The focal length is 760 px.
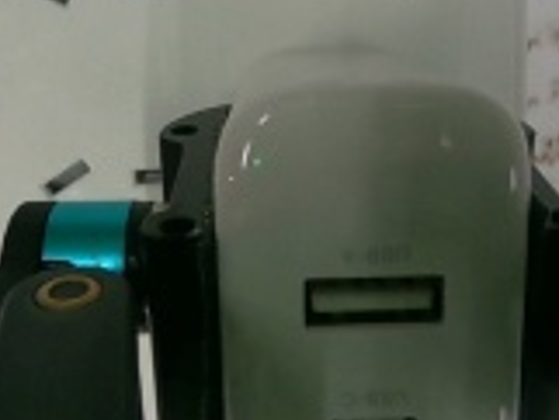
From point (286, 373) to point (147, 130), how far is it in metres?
0.05

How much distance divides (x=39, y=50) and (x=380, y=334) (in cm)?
6.5

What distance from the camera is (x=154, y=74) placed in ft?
0.36

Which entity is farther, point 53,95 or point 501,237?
point 53,95

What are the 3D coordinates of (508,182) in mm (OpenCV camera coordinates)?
(24, -3, 79)

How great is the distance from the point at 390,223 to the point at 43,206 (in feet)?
0.14

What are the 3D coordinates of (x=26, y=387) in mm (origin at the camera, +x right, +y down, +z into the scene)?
(-21, 15, 62)

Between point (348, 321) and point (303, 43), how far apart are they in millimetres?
45

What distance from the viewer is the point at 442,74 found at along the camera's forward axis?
0.361 ft

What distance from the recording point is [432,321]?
0.08 meters

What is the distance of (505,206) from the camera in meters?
0.08

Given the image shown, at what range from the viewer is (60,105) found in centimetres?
11.1

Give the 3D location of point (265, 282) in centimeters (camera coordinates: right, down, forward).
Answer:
(-0.2, 0.8, 8.1)

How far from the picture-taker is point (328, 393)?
84 millimetres

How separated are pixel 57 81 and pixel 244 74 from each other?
0.092 feet

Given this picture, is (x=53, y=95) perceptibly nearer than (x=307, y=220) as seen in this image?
No

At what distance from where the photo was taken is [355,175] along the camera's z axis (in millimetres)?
79

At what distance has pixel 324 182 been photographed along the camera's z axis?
7.9 cm

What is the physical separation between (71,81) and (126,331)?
0.173ft

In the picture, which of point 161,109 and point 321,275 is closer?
point 321,275

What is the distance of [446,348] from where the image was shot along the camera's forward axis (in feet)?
0.27
